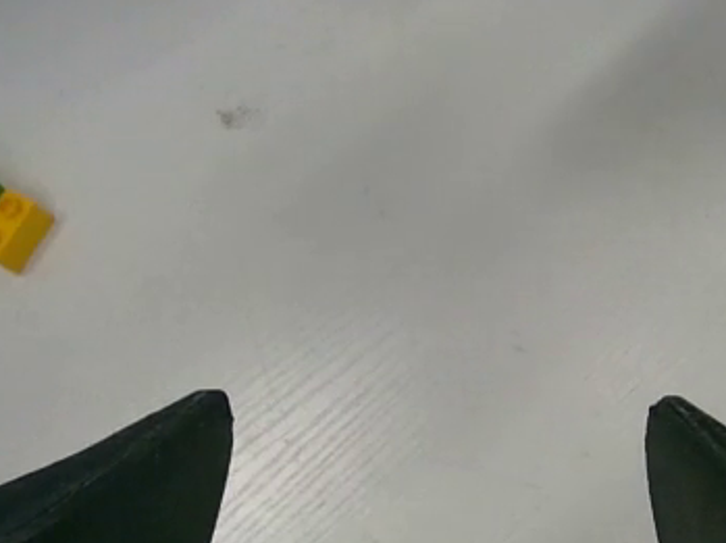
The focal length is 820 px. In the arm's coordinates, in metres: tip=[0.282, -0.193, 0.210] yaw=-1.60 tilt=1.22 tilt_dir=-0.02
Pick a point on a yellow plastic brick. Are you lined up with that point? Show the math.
Yellow plastic brick: at (15, 227)
Where the gripper would land if lowered vertically: (459, 519)
Gap right in the picture ≈ -0.197 m
Gap up in the picture ≈ 0.122 m
Picture right, in the arm's axes = (cos(yaw), sin(yaw)) = (cos(-1.60), sin(-1.60)) = (-0.029, -1.000)
Picture up, in the arm's axes = (-sin(yaw), cos(yaw)) = (1.000, -0.029)
Move = gap right × picture right + gap up × picture up = -0.197 × (-0.029, -1.000) + 0.122 × (1.000, -0.029) = (0.128, 0.193) m
Goal = tip + move = (0.282, -0.193) + (0.128, 0.193) = (0.410, 0.000) m
Distance to move = √(0.128² + 0.193²) = 0.232 m
Lined up (within 0.02 m)? 0.232 ≥ 0.02, so no
